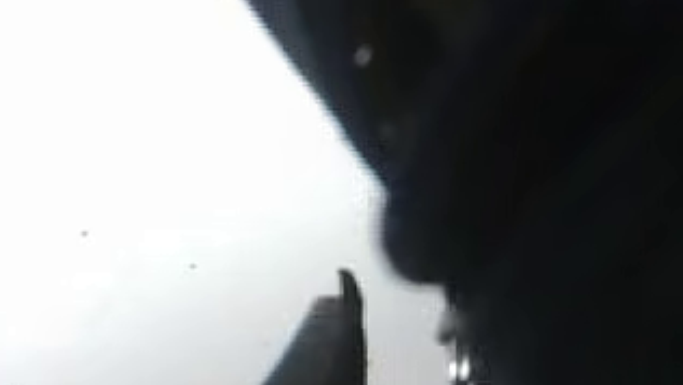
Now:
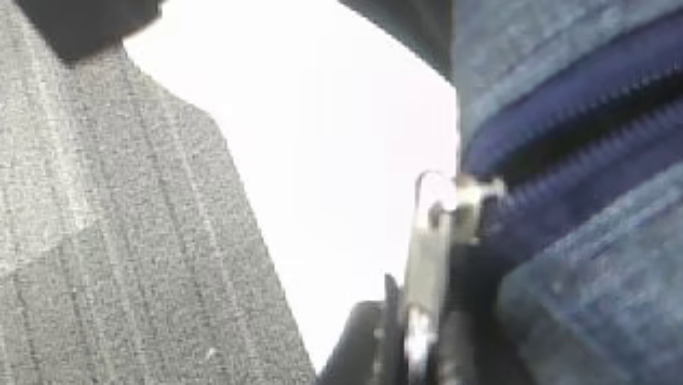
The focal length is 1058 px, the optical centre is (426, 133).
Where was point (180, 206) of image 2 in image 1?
hidden
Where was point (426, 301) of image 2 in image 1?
moved
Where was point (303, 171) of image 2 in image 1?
out of view
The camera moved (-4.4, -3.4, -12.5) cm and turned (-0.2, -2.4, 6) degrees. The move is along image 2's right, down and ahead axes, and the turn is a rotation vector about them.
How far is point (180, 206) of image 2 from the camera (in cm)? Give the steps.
In image 1: hidden, so can't triangulate
Depth by eye ≈ 122.4 cm
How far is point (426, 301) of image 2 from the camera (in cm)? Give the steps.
In image 1: it moved, so can't triangulate
Depth by eye ≈ 10.7 cm
